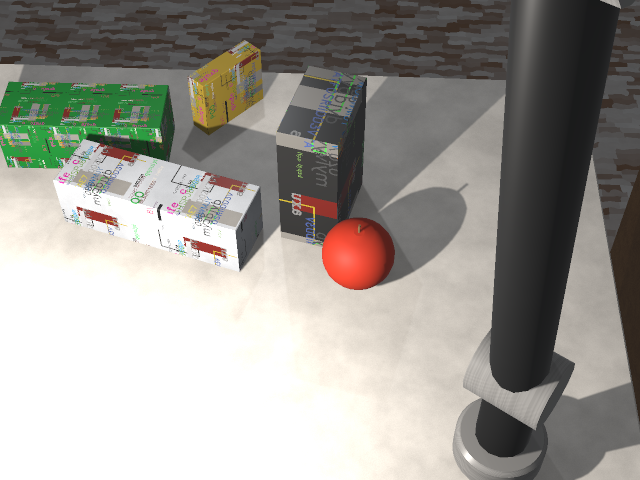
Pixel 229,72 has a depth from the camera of 115.9 cm.
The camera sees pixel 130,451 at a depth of 93.1 cm.
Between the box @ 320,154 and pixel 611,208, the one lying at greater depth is pixel 611,208.
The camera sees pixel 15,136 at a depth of 112.4 cm.
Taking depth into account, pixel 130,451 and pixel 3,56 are 173.1 cm apart.
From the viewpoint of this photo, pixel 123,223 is 107.3 cm away.
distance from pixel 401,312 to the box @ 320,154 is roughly 18.7 cm
